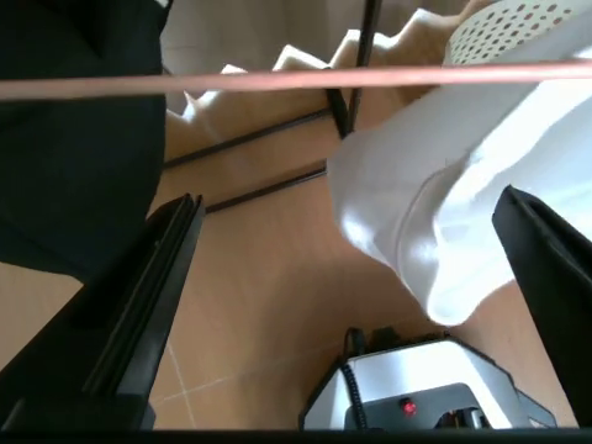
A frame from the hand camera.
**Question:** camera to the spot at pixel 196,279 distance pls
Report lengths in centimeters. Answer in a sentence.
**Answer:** The distance from the camera to the spot at pixel 196,279 is 116.6 cm.

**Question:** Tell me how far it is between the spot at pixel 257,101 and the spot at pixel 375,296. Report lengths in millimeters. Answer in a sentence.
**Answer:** Going straight from the spot at pixel 257,101 to the spot at pixel 375,296 covers 668 mm.

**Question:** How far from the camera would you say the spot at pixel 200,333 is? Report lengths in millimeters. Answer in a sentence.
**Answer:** The z-distance from the camera to the spot at pixel 200,333 is 1149 mm.

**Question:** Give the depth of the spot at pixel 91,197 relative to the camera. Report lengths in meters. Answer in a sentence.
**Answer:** Along the camera's viewing axis, the spot at pixel 91,197 is 0.395 m out.

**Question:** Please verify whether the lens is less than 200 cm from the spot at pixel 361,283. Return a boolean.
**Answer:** true

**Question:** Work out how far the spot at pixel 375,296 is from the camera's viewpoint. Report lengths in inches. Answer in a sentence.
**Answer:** The camera sees the spot at pixel 375,296 at a depth of 43.9 in.

